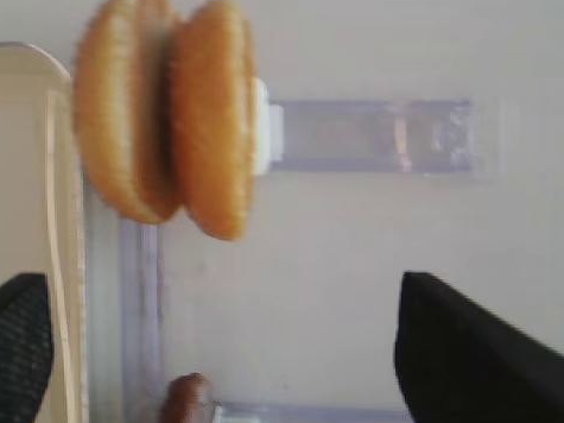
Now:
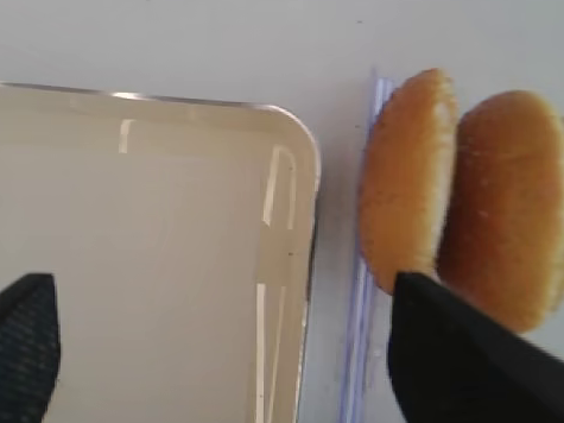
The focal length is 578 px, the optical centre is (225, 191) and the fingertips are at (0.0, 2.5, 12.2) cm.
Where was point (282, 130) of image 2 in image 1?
[44, 68]
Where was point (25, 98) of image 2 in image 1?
out of view
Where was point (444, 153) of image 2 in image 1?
[120, 66]
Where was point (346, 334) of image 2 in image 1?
[137, 268]
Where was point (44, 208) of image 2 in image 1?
out of view
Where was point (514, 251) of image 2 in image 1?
[201, 156]
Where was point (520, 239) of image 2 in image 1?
[204, 144]
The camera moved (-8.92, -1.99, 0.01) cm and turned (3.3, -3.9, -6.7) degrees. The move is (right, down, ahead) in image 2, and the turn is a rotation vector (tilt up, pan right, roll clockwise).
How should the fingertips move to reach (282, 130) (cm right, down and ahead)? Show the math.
In image 1: (44, 68)
Lens distortion: small
Corrected for the turn = (44, 68) rotated by (-3.3, 3.9, 6.7) degrees = (101, 87)
Parallax in x = 101 - 282 = -181 px
Pixels from centre = 101 - 225 = -124 px
Depth = (focal length * move right - pixels from centre * move ahead) / parallax = (578 * (-8.92) - (-124) * 0.01) / (-181) = (-5155.76 - (-1.24)) / (-181) = -5154.52 / (-181) = 28.5 cm
Right of the camera = (x - centre x) * depth / focal length = (282 - 225) * 28.5 / 578 = 2.8 cm
Down from the camera = (y - centre y) * depth / focal length = (130 - 191) * 28.5 / 578 = -3.0 cm
From the fingertips = (right, down, depth) - fingertips = (2.8, -3.0, 28.5) - (0.0, 2.5, 12.2) = (2.8, -5.5, 16.3) cm
Would closing now pinch that exact spot? no
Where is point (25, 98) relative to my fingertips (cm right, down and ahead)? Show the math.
In image 1: out of view, so can't triangulate
Estimated depth ≈ 32.1 cm
Right of the camera = (x - centre x) * depth / focal length = (25 - 225) * 32.1 / 578 = -11.1 cm
Down from the camera = (y - centre y) * depth / focal length = (98 - 191) * 32.1 / 578 = -5.2 cm
From the fingertips = (right, down, depth) - fingertips = (-11.1, -5.2, 32.1) - (0.0, 2.5, 12.2) = (-11.1, -7.7, 19.9) cm
Would closing now pinch that exact spot? no
